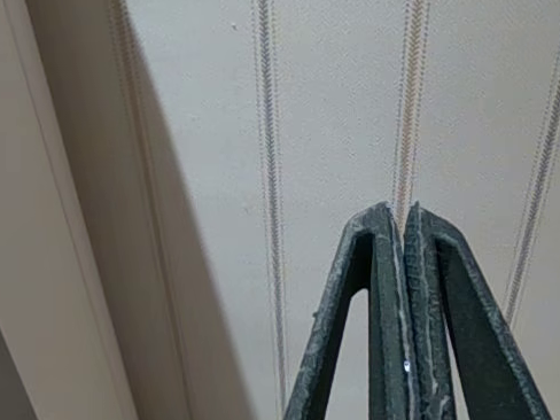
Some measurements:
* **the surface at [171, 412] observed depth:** 95.1 cm
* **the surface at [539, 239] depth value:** 63.6 cm
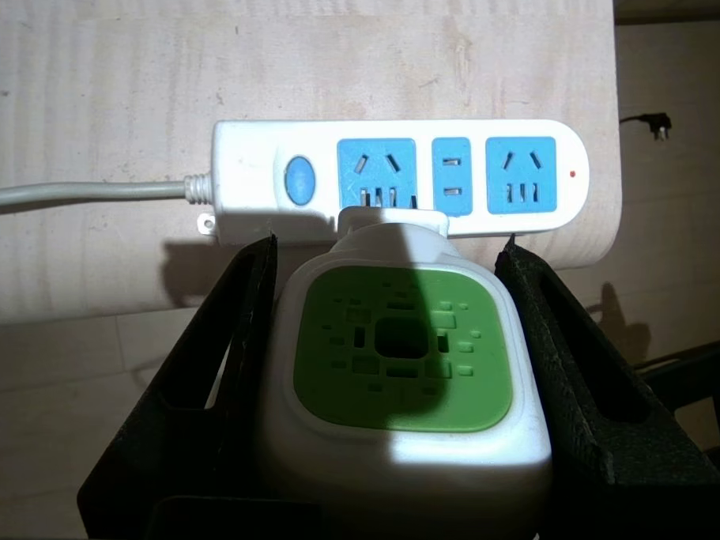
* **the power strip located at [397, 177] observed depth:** 22.6 cm
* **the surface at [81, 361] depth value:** 92.4 cm
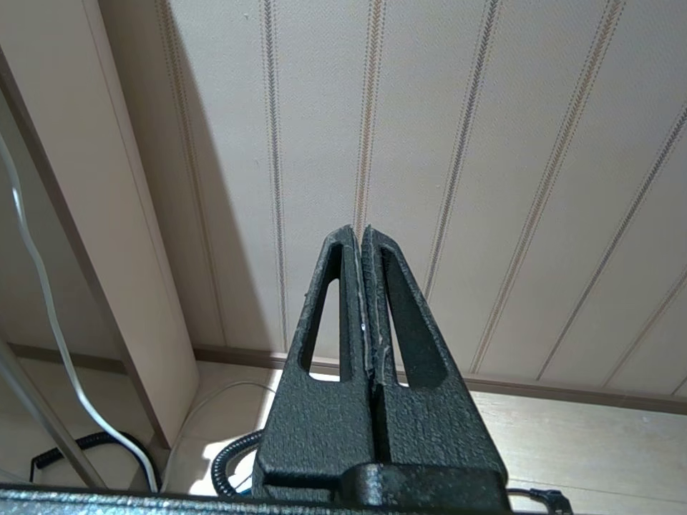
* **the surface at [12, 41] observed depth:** 36.0 cm
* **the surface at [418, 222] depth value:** 64.1 cm
